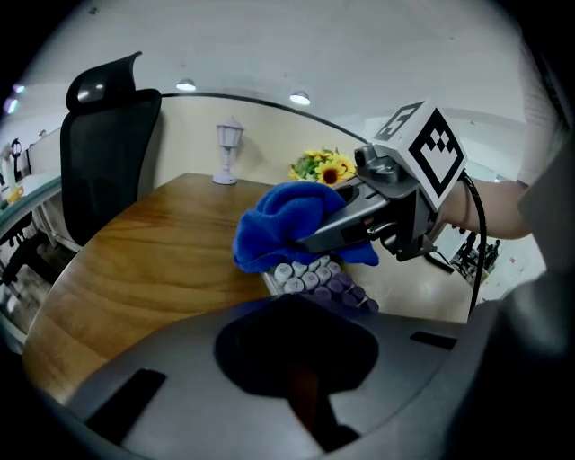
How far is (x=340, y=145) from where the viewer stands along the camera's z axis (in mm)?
445

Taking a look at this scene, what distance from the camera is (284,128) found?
38.6cm

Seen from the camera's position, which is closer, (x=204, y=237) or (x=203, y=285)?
(x=203, y=285)

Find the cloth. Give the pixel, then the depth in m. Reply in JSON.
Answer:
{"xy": [282, 225], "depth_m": 0.118}

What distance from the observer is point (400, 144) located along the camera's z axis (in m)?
0.069

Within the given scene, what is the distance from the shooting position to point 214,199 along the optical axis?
277 mm

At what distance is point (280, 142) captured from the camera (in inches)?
16.13

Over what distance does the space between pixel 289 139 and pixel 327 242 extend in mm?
422

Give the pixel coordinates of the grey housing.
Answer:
[301,309]

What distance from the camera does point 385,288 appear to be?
0.182 metres

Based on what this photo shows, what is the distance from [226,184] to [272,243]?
330mm

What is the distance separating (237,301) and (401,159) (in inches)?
7.41

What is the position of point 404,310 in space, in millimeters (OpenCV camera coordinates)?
(174, 125, 149)

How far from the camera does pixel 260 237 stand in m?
0.127

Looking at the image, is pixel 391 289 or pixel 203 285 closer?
pixel 203 285

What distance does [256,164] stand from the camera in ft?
1.426

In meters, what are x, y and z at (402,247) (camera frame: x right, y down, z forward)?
(0.127, 0.022, 0.127)

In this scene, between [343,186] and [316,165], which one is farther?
[316,165]
